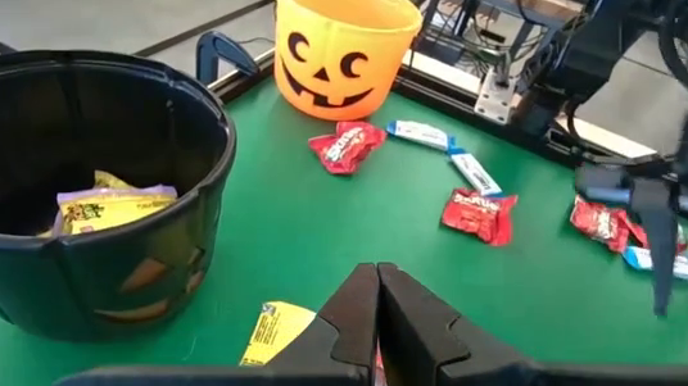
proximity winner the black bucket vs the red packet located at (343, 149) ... the black bucket
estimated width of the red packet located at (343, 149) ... 73 mm
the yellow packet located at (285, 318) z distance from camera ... 318 mm
